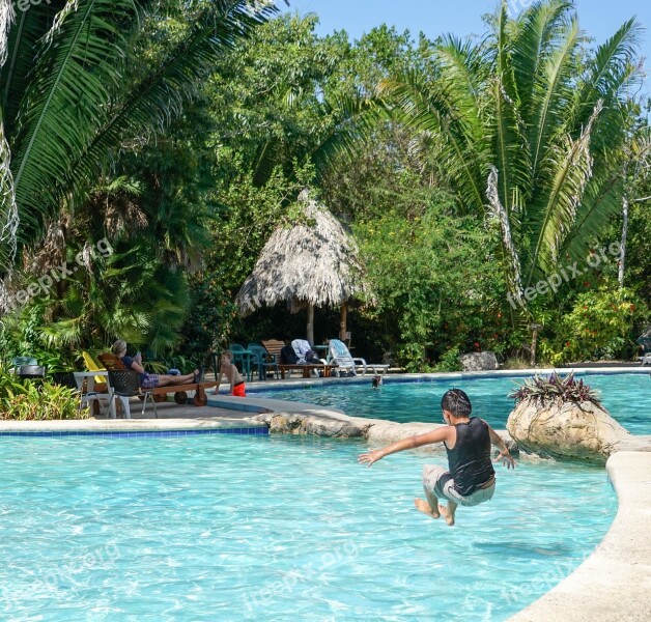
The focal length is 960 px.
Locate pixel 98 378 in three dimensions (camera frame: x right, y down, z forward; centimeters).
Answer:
(-341, 102, 1448)

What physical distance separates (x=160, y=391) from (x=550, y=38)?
16227mm

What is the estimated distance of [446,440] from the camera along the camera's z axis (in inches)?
239

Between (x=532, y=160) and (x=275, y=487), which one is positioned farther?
(x=532, y=160)

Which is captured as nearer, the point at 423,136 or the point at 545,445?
the point at 545,445

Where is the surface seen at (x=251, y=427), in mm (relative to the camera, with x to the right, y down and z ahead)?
(-939, 1478, 12188)

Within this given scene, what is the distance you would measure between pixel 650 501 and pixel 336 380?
13.6 metres

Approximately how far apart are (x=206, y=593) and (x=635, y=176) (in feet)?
73.9

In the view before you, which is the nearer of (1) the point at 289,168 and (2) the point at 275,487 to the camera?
(2) the point at 275,487

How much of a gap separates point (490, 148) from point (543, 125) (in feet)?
4.87

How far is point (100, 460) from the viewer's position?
1061 cm

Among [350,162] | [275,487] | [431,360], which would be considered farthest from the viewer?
[350,162]

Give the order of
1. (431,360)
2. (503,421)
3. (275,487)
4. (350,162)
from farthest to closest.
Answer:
(350,162), (431,360), (503,421), (275,487)

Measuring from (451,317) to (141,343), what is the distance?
9.14 meters

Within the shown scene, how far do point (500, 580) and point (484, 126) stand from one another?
765 inches

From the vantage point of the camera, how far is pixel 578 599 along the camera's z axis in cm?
443

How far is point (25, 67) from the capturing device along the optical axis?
1219cm

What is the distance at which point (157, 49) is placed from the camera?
48.3 feet

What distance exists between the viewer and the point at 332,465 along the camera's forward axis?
10219 mm

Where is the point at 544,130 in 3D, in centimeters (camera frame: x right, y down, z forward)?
(556, -459, 2441)

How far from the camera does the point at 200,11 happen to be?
13.0 m

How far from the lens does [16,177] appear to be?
11.8 m

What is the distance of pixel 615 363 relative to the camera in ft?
84.1
